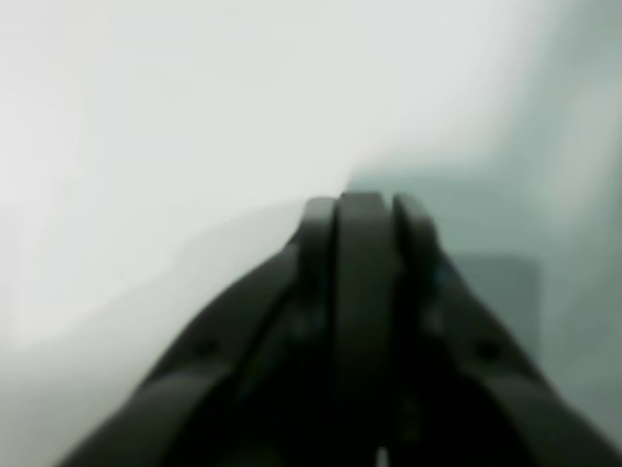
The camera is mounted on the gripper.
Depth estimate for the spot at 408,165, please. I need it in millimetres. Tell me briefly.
About 154 mm.
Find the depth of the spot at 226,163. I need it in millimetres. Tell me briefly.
Approximately 150 mm.
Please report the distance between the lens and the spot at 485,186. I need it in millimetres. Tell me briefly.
It's 155 mm away.
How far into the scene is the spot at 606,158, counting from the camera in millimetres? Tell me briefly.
Its depth is about 156 mm.
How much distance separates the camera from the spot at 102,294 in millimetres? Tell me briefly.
It's about 152 mm away.
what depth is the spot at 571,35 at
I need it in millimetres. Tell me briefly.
Maybe 151 mm.
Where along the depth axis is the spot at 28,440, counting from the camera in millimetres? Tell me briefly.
About 155 mm from the camera.
